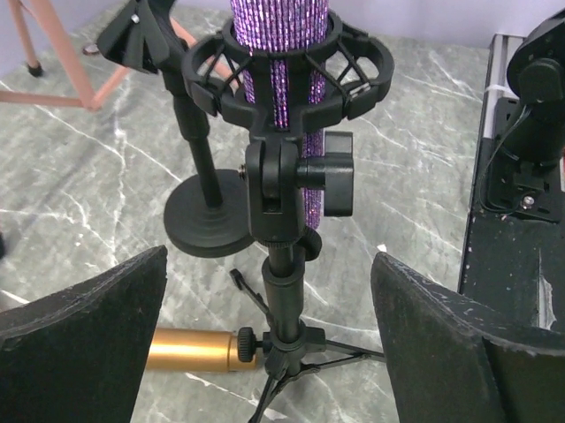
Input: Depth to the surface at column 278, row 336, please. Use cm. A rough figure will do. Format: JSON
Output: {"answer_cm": 22}
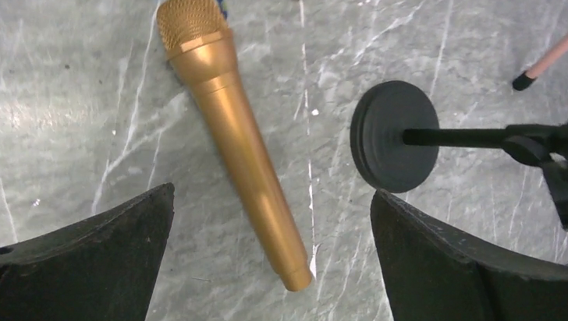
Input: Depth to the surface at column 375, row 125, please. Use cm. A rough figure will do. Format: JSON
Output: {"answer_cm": 32}
